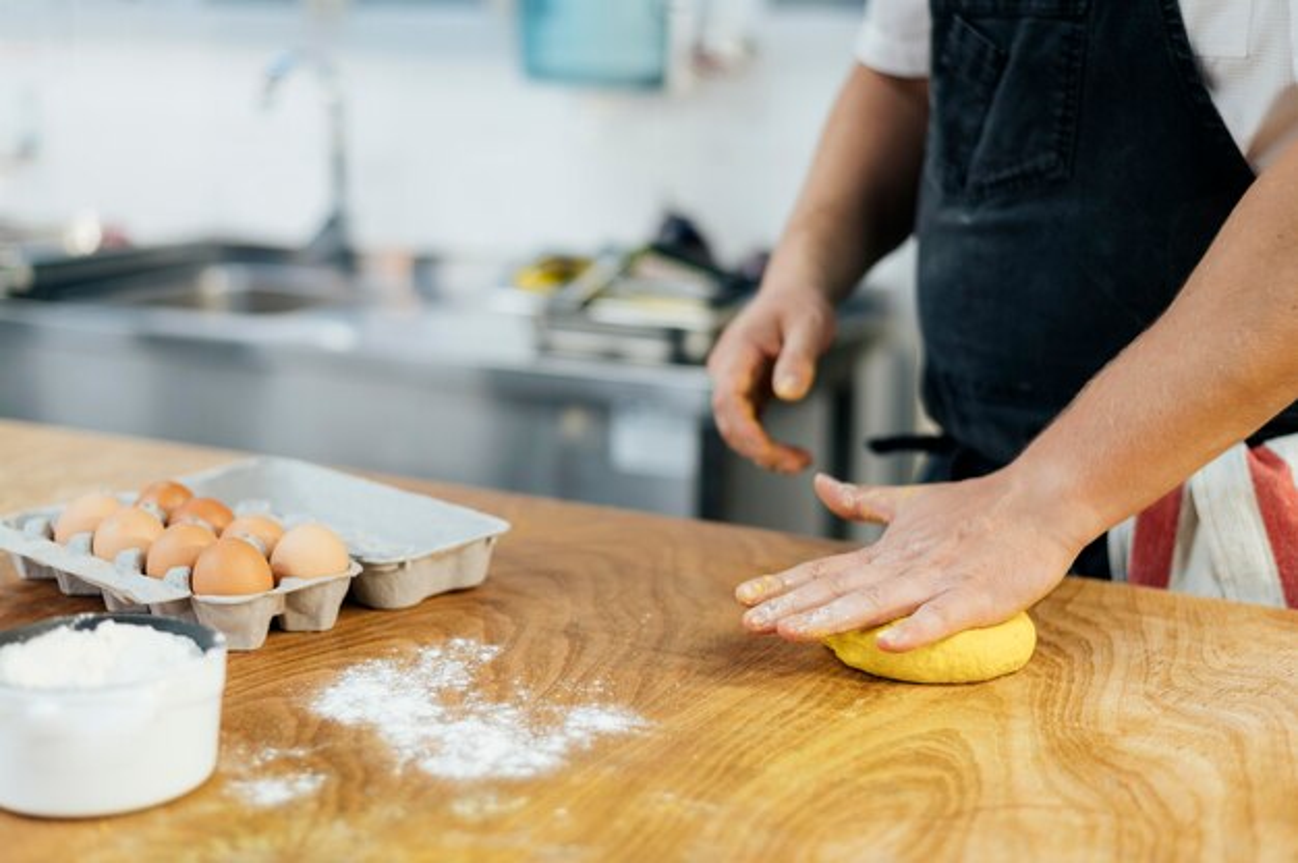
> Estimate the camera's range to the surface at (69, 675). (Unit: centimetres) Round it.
The camera is 140 centimetres from the surface at (69, 675).
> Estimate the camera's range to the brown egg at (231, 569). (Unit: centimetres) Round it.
The camera is 159 centimetres from the brown egg at (231, 569).
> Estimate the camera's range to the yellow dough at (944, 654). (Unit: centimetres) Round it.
The camera is 157 centimetres from the yellow dough at (944, 654).
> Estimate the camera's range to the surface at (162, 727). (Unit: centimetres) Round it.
The camera is 139 centimetres from the surface at (162, 727).
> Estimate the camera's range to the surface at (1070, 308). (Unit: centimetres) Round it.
The camera is 197 centimetres from the surface at (1070, 308).
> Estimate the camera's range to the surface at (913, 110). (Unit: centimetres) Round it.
The camera is 221 centimetres from the surface at (913, 110).
